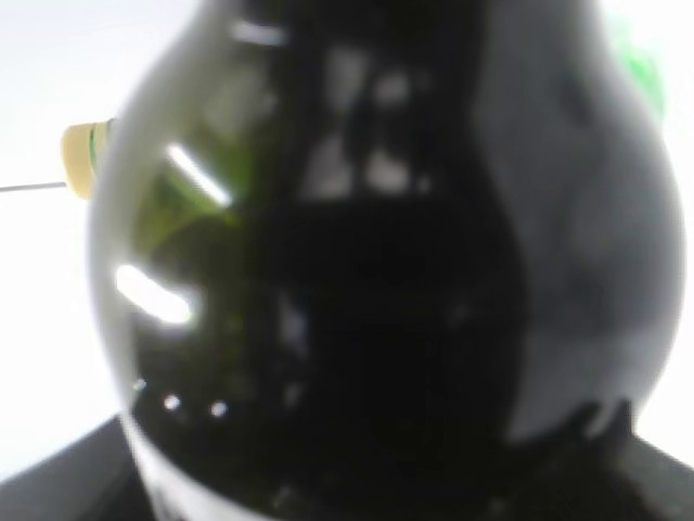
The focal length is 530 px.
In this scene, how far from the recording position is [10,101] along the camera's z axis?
33.7 centimetres

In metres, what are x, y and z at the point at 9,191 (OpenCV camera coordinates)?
(-0.224, -0.035, 0.353)

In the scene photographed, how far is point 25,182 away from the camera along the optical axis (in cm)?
35.3

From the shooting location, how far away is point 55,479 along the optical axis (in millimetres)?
70

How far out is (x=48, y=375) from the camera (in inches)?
15.10

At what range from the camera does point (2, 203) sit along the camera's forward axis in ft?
1.160

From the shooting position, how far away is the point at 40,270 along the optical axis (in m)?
0.366

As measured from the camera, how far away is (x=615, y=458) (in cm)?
7.6

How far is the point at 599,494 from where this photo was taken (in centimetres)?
6.8

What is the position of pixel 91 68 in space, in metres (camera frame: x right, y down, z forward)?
(-0.161, -0.109, 0.334)

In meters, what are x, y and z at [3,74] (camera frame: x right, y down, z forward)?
(-0.214, -0.105, 0.331)

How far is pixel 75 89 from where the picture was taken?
33.7cm
